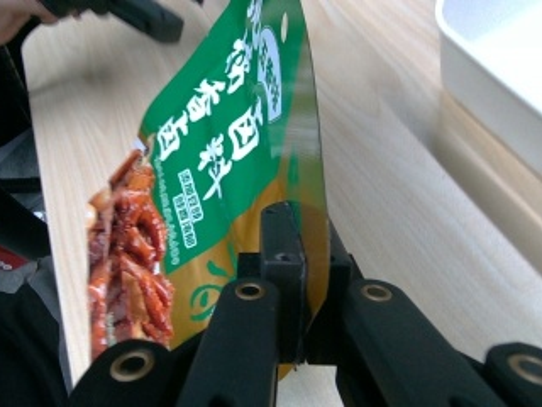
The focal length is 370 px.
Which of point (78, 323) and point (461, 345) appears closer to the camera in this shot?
point (461, 345)

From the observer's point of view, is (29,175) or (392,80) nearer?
(392,80)

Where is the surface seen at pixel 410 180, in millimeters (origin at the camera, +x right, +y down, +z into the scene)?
(74, -12, 199)

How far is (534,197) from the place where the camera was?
176mm

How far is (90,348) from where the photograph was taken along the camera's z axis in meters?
0.211

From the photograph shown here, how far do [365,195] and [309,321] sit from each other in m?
0.134

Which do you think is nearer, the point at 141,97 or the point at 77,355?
the point at 77,355

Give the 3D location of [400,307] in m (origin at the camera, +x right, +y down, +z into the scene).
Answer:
(0.023, 0.019, 0.068)

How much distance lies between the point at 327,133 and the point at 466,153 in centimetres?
7.6

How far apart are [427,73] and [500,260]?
11.5 cm

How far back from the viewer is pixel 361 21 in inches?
10.04

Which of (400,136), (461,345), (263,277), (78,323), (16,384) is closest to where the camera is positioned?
(263,277)

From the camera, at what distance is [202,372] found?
0.051m

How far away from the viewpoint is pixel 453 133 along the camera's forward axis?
20.2 cm

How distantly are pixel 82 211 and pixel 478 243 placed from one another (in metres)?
0.257

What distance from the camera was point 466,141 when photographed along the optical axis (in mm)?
198

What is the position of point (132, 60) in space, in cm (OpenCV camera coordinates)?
(-12.6, -13.0, 32.8)

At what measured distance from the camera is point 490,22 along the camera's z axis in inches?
7.91

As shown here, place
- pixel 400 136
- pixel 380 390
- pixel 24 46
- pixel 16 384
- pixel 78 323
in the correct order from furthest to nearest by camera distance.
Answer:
pixel 24 46
pixel 16 384
pixel 78 323
pixel 400 136
pixel 380 390

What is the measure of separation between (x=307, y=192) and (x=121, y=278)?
154mm

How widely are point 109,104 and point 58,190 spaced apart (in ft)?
0.281

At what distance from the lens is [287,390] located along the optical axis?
0.176 m

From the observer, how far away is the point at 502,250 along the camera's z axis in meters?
0.172
